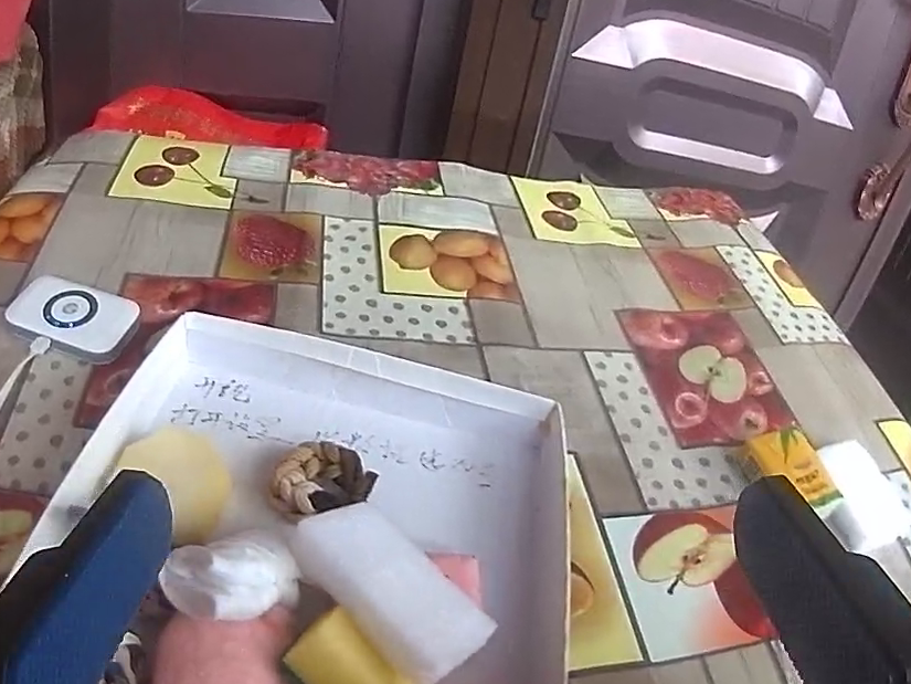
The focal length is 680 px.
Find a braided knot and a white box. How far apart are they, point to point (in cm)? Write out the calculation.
Braided knot: pixel (320, 476), depth ≈ 36.8 cm
White box: pixel (550, 438), depth ≈ 41.3 cm
Offset in the image plane ≈ 13.5 cm
Depth offset = 41.3 - 36.8 = 4.5 cm
Total distance = sqrt(offset in the image plane^2 + depth offset^2) = sqrt(13.5^2 + 4.5^2) = 14.2 cm
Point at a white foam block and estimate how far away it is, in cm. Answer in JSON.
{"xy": [395, 592], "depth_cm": 27.2}
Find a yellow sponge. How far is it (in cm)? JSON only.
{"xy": [351, 675], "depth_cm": 24.5}
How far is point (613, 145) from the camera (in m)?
0.997
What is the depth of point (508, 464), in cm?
42.5
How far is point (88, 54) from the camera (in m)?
0.791
